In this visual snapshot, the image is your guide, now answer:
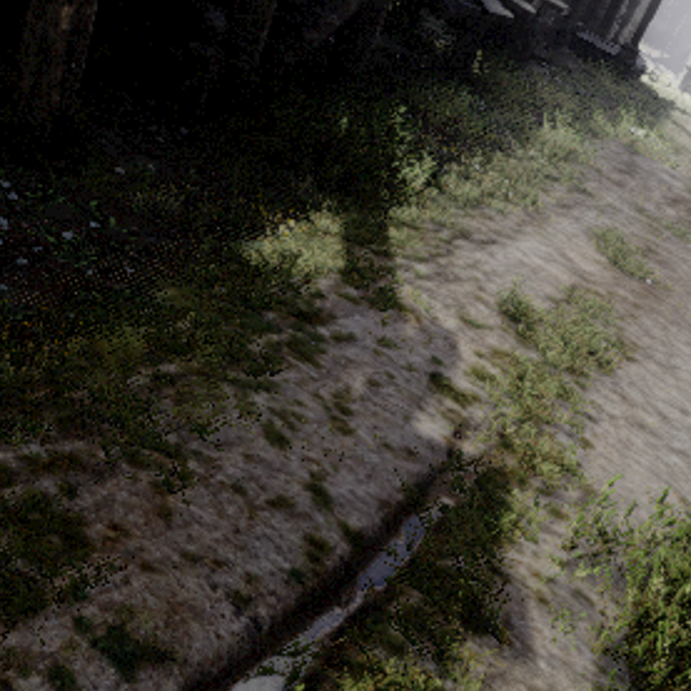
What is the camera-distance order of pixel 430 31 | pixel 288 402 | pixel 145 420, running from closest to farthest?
pixel 145 420 → pixel 288 402 → pixel 430 31

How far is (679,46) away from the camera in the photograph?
66.9 metres

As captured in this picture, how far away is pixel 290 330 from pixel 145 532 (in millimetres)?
1984

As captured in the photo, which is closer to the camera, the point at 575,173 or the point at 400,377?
the point at 400,377

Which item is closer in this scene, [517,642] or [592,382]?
[517,642]

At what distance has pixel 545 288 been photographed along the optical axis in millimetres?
7713

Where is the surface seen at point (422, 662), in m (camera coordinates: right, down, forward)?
(0.38, 1.47, 3.79)

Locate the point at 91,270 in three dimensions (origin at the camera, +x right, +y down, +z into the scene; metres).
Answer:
(-1.56, -0.49, 5.49)

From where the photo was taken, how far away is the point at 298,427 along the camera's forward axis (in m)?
4.83

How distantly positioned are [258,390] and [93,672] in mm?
1945

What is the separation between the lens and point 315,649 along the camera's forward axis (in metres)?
3.70

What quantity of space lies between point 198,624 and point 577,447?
9.62 feet

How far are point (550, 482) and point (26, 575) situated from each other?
301 centimetres

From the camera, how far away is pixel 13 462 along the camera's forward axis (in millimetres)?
4007

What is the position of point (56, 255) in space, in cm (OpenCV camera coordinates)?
(-183, -61, 571)

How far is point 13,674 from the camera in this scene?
10.6 feet

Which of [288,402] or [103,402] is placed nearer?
[103,402]

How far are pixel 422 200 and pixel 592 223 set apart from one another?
306cm

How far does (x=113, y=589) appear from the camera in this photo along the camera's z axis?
3629mm

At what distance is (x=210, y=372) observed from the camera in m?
4.94

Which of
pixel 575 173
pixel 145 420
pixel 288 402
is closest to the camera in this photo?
pixel 145 420

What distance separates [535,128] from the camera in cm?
1365

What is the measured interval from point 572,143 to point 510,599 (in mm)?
10196
